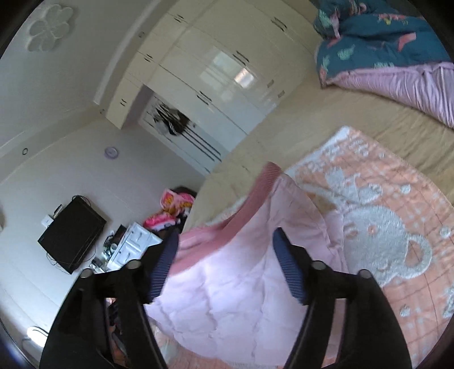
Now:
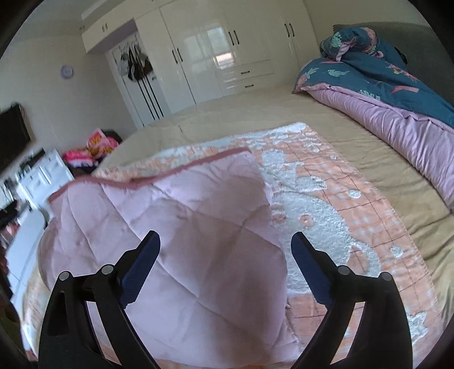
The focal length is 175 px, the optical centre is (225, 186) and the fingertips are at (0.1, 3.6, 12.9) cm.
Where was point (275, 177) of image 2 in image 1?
[341, 198]
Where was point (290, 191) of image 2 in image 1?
[356, 206]
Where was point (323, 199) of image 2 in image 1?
[382, 204]
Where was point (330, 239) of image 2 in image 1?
[392, 240]
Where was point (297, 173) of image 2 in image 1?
[358, 186]
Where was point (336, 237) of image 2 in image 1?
[396, 237]
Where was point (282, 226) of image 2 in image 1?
[355, 240]
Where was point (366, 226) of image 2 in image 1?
[419, 217]
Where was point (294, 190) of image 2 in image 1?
[359, 204]
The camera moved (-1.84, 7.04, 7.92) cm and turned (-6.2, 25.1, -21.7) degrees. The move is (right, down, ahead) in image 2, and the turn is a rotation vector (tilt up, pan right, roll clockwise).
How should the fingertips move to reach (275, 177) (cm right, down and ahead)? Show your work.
In image 1: (341, 198)
Lens distortion: too large to triangulate
Estimated depth: about 34.9 cm
Right of the camera: about 10.2 cm
Down from the camera: about -1.8 cm
Offset = (right, down, depth) - fingertips = (10.2, -1.8, 34.9) - (0.1, 3.6, 12.9) = (10.1, -5.4, 22.0) cm
Would the fingertips close on that exact spot? no
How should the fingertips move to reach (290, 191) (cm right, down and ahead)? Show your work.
In image 1: (356, 206)
Lens distortion: too large to triangulate
Estimated depth: about 30.7 cm
Right of the camera: about 12.1 cm
Down from the camera: about 0.9 cm
Offset = (right, down, depth) - fingertips = (12.1, 0.9, 30.7) - (0.1, 3.6, 12.9) = (12.0, -2.7, 17.8) cm
Would the fingertips close on that exact spot? no
